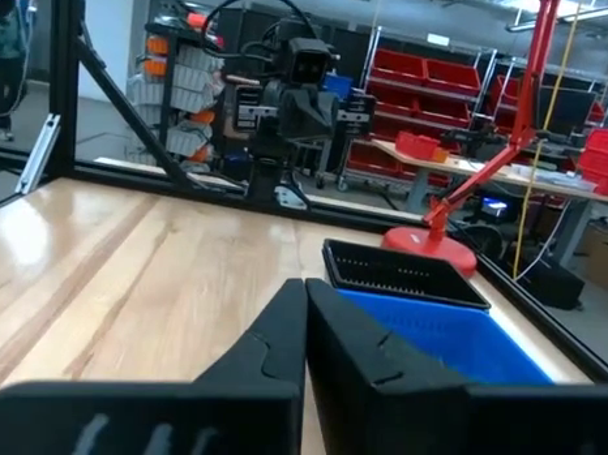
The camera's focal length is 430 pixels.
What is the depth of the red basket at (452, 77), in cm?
373.8
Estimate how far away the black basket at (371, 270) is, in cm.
45.6
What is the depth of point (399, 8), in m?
4.037
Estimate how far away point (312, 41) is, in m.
0.524
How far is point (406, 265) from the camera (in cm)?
50.1
